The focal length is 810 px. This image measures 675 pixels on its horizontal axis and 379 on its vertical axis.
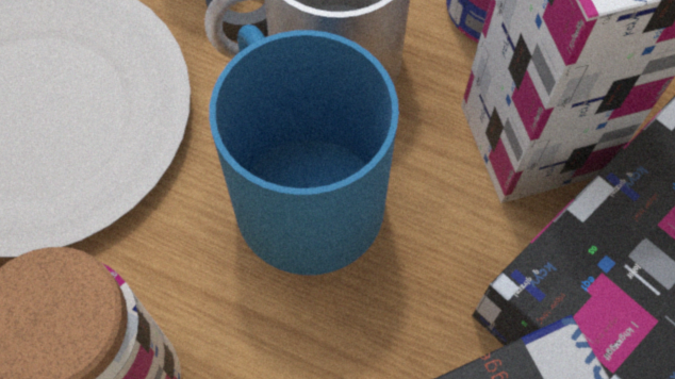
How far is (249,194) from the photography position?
15.26 inches

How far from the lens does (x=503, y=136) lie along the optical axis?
17.98 inches

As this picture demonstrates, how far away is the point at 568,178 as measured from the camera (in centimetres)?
48.5

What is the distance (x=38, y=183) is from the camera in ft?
1.610

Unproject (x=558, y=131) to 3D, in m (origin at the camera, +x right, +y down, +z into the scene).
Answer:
(0.115, -0.030, 0.417)

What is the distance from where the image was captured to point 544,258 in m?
0.413

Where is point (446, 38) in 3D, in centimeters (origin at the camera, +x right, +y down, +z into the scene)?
(7.3, -10.1, 54.2)

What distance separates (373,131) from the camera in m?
0.451

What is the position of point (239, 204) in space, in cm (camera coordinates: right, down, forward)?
(-5.1, 0.8, 41.9)

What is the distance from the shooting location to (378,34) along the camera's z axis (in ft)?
1.477

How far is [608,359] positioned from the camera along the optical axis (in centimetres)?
39.1

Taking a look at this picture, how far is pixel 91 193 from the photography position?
0.481 m

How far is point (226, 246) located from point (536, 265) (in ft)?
0.593
